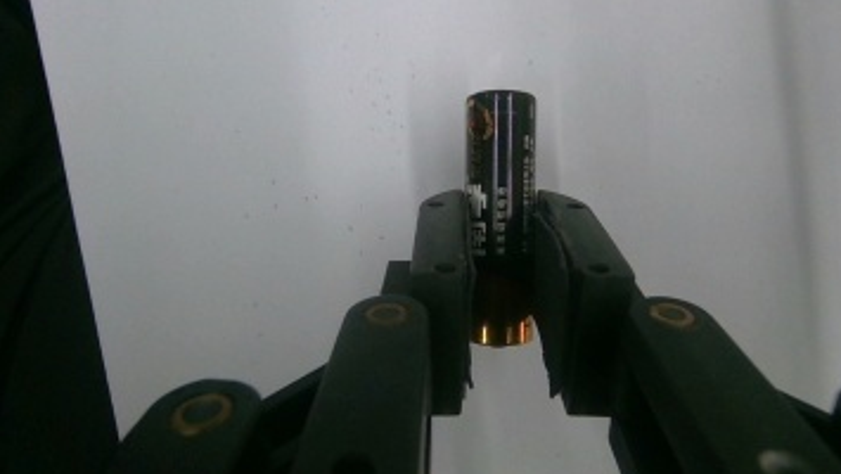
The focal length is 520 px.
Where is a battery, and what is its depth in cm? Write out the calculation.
Position in the image: (498, 110)
Opposite edges: (499, 91), (499, 344)
Span in pixels = 344 − 91 = 253 px
True span ≈ 4.9 cm
Depth = focal length × true span ÷ span in pixels = 520 × 4.9 ÷ 253 = 10.1 cm
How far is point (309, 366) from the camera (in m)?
0.134
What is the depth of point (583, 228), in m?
0.090
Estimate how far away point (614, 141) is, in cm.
13.1
